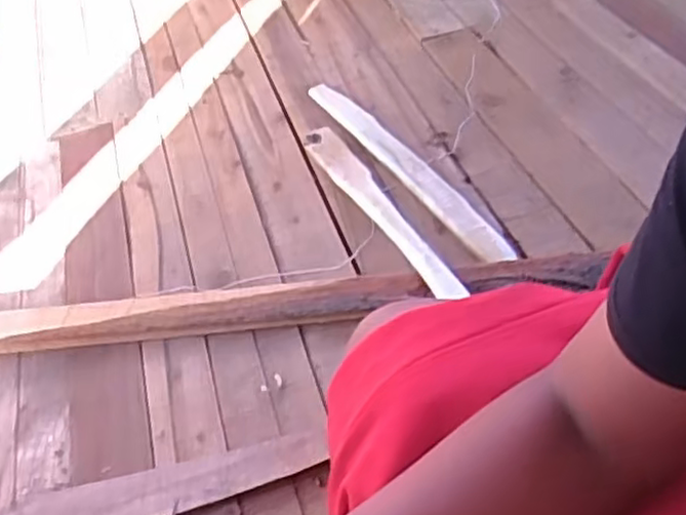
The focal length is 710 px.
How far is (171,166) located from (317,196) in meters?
0.221

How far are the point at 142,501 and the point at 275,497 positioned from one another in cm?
12.0

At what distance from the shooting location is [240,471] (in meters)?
0.667

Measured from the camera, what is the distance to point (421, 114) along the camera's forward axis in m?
1.059

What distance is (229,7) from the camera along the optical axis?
137.2cm

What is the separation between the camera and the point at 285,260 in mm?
896

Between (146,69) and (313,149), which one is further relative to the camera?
(146,69)

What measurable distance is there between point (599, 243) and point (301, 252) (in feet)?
1.197

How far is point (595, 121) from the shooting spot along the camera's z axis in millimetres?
999

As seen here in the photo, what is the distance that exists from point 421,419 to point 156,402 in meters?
0.361

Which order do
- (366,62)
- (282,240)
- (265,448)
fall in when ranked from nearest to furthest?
(265,448) < (282,240) < (366,62)

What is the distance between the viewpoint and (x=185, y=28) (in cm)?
135.8

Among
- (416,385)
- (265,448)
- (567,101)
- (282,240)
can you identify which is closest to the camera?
(416,385)

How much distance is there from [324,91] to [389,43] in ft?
0.615

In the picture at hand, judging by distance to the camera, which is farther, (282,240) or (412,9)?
(412,9)

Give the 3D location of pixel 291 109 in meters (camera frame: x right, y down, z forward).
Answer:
(-0.079, -0.231, 1.118)

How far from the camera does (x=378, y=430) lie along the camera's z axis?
20.34 inches

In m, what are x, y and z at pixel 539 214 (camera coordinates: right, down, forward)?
(0.249, -0.054, 0.888)

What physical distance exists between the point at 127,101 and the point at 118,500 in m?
0.720

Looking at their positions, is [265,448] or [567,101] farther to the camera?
[567,101]

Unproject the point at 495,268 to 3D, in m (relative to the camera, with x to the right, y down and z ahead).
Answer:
(0.171, 0.012, 0.786)

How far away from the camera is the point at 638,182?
0.892 meters

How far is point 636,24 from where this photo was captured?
3.948 ft
